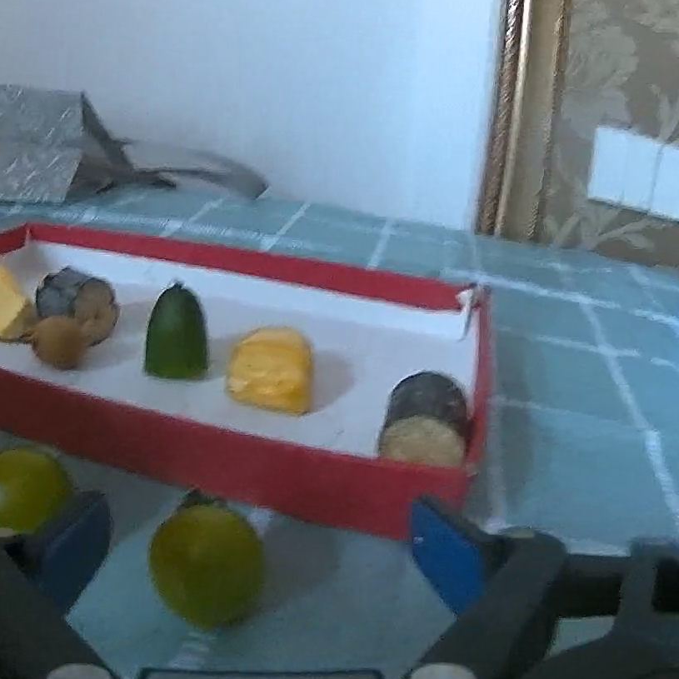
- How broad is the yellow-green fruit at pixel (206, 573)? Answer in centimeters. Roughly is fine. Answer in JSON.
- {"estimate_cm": 4}
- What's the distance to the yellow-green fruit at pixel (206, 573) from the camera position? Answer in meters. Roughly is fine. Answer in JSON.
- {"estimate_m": 0.16}
